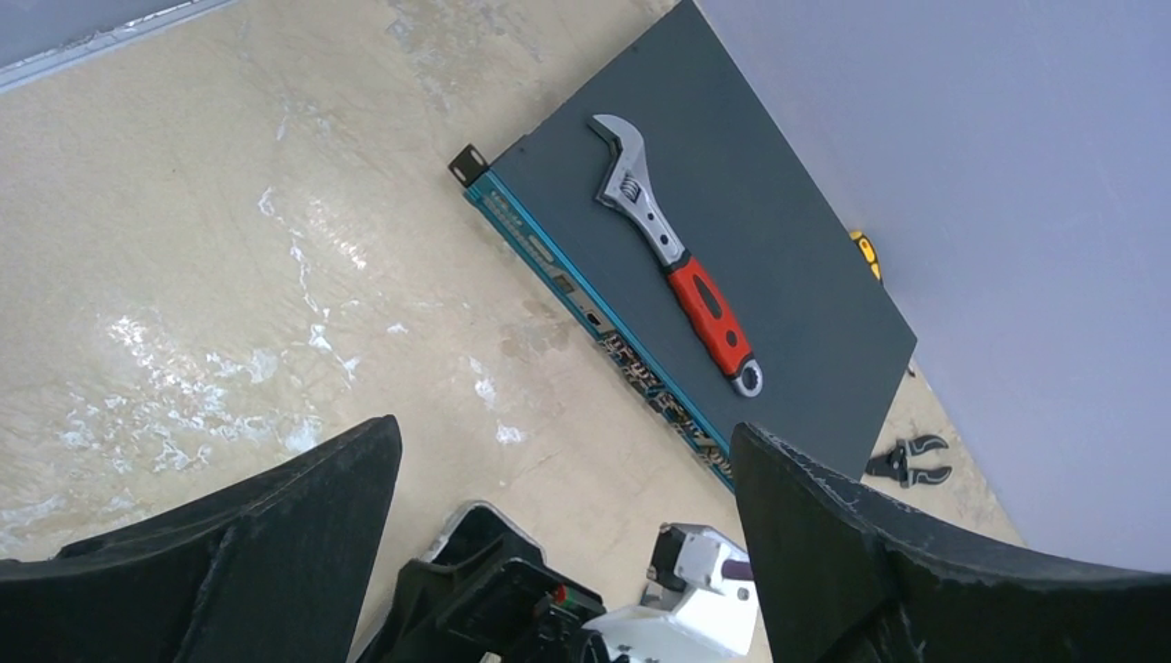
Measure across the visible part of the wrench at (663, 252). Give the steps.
True size: about 24.0 cm
Edge pixels: (593, 116), (733, 387)
Size in pixels = sqrt((733 - 593)^2 + (387 - 116)^2) = 305 px
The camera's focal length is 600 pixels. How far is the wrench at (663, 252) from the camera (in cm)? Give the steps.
Depth = focal length * true size / size in pixels = 600 * 24.0 / 305 = 47.2 cm
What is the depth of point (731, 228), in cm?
51.7
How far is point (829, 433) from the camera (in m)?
0.554
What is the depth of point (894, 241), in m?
0.659
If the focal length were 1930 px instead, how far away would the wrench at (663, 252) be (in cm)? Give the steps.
Depth = focal length * true size / size in pixels = 1930 * 24.0 / 305 = 151.9 cm
